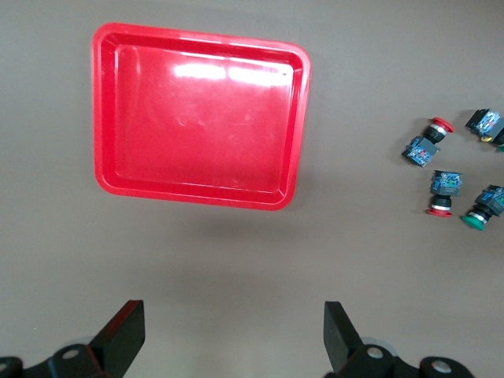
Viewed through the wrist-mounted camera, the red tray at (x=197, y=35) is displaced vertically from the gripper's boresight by 11 inches up.
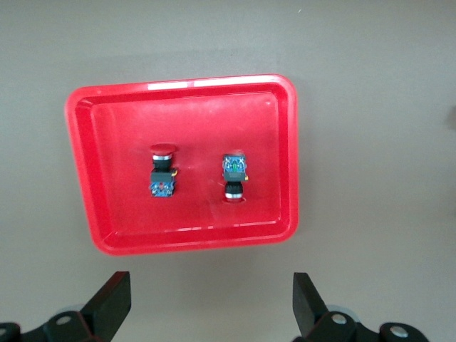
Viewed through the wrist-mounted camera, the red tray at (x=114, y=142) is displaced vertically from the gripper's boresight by 3 inches up.
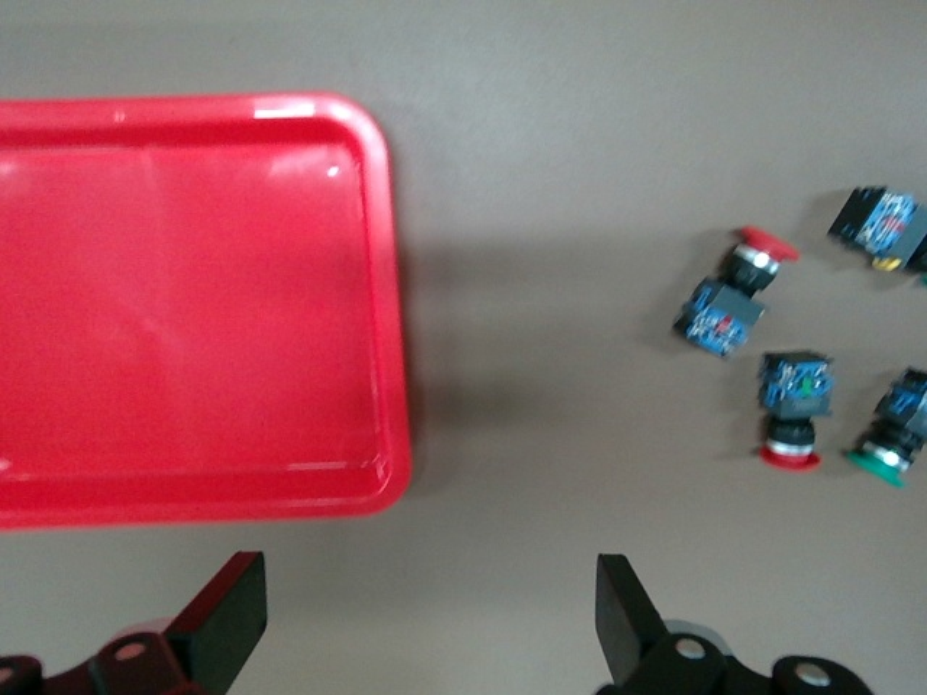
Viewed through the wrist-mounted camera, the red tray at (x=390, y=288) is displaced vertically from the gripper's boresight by 3 inches up.
